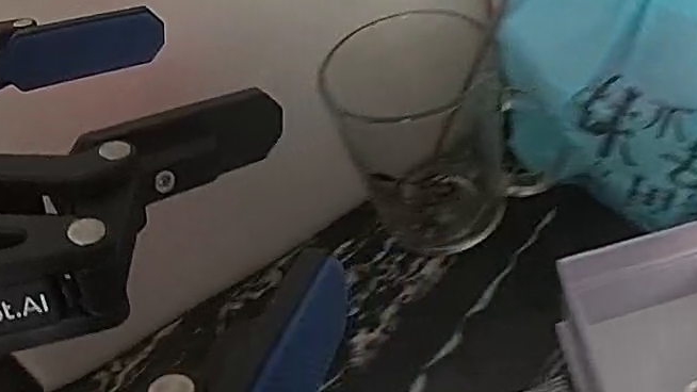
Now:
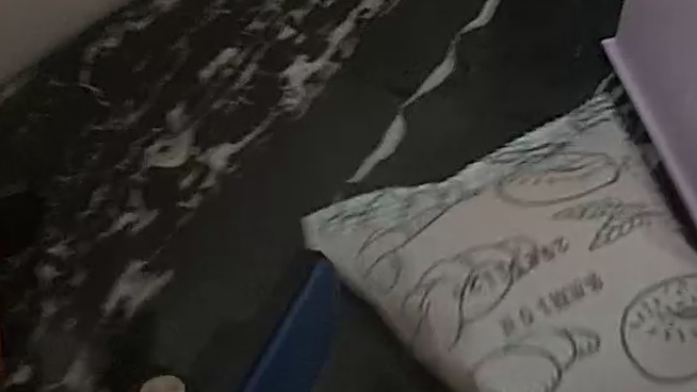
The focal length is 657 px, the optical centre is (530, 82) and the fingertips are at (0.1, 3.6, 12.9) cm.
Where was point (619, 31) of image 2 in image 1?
[565, 319]
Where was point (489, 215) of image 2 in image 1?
out of view
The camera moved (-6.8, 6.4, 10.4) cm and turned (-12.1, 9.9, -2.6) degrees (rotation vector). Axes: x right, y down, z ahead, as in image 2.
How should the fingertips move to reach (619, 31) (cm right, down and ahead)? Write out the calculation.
Match in image 1: (565, 319)
Lens distortion: small
Without the rotation = (565, 319) rotated by (12.1, -9.9, 2.6) degrees = (445, 171)
Parallax in x = 445 - 619 = -174 px
Pixels from centre = 445 - 530 = -85 px
Depth = (focal length · move right - pixels from centre · move ahead) / parallax = (657 · (-6.8) - (-85) · 10.4) / (-174) = (-4467.6 - (-884)) / (-174) = -3583.6 / (-174) = 20.6 cm
Right of the camera = (x - centre x) · depth / focal length = (619 - 530) · 20.6 / 657 = 2.8 cm
Down from the camera = (y - centre y) · depth / focal length = (31 - 82) · 20.6 / 657 = -1.6 cm
Offset = (right, down, depth) - fingertips = (2.8, -1.6, 20.6) - (0.1, 3.6, 12.9) = (2.7, -5.2, 7.7) cm
Is that point where the fingertips would close? no
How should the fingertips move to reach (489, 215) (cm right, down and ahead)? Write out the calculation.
Match in image 1: out of view, so can't triangulate
Estimated depth ≈ 13.8 cm
Right of the camera = (x - centre x) · depth / focal length = (489 - 530) · 13.8 / 657 = -0.9 cm
Down from the camera = (y - centre y) · depth / focal length = (215 - 82) · 13.8 / 657 = 2.8 cm
Offset = (right, down, depth) - fingertips = (-0.9, 2.8, 13.8) - (0.1, 3.6, 12.9) = (-1.0, -0.8, 0.9) cm
Is that point where the fingertips would close? maybe
